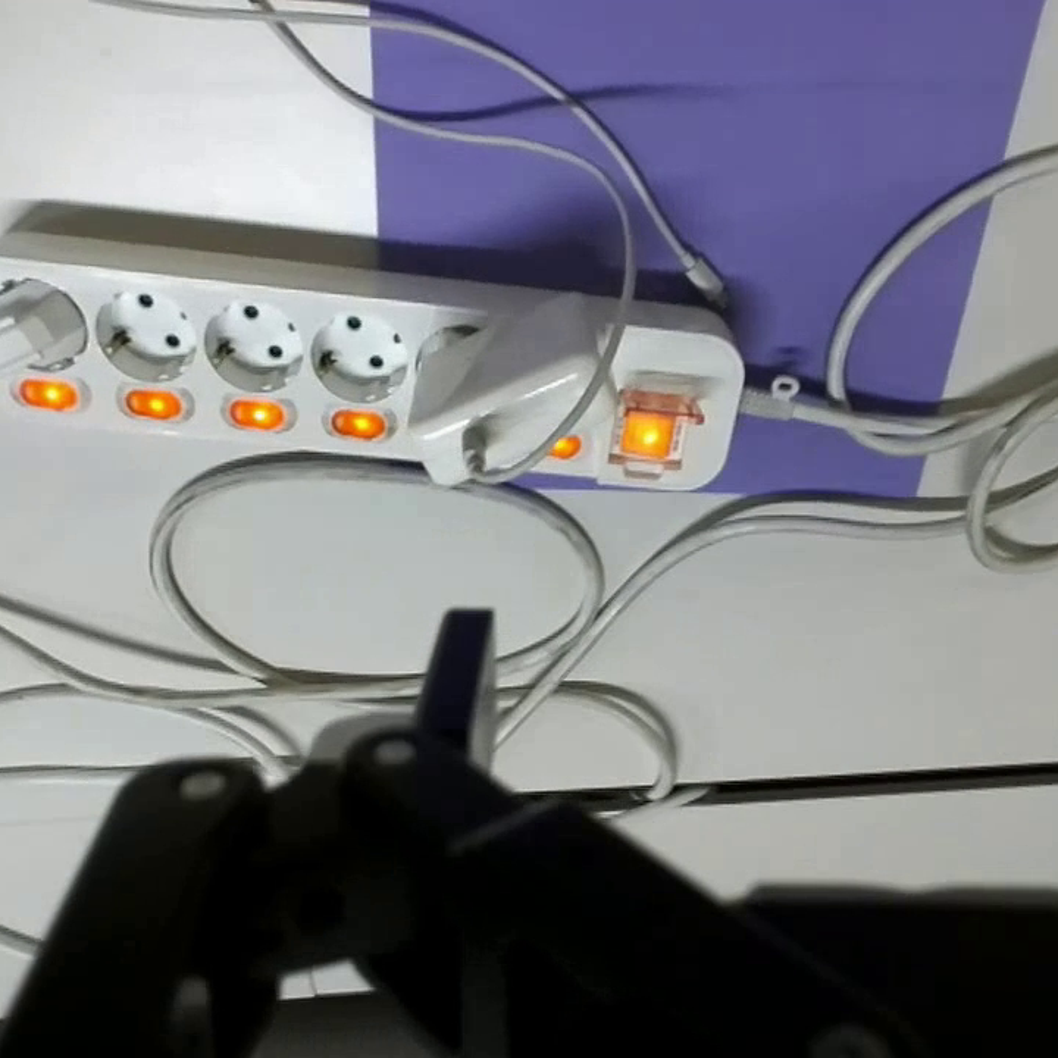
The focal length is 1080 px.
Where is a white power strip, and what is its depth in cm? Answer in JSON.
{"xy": [259, 350], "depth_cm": 45.2}
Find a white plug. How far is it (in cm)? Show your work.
Position in the image: (506, 379)
Edge pixels: (410, 432), (598, 351)
Size in the image = √((598 − 410)² + (432 − 351)²) = 205 px
Physical size ≈ 7.2 cm
Distance = focal length × physical size ÷ size in the image = 1080 × 7.2 ÷ 205 = 37.9 cm
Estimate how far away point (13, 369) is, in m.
0.434
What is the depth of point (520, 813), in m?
0.098
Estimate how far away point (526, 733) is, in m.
0.604
